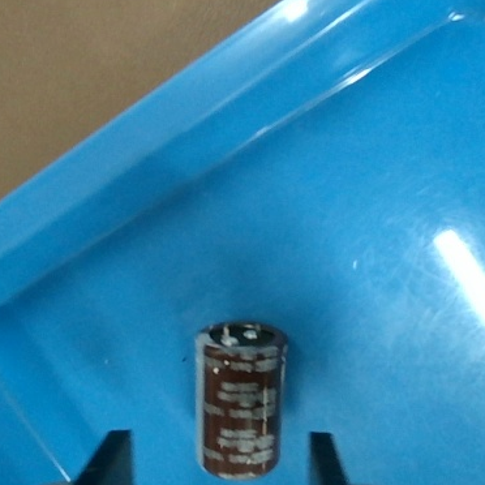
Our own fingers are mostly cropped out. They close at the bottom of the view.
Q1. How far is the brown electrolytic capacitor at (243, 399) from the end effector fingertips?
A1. Approximately 3.1 cm.

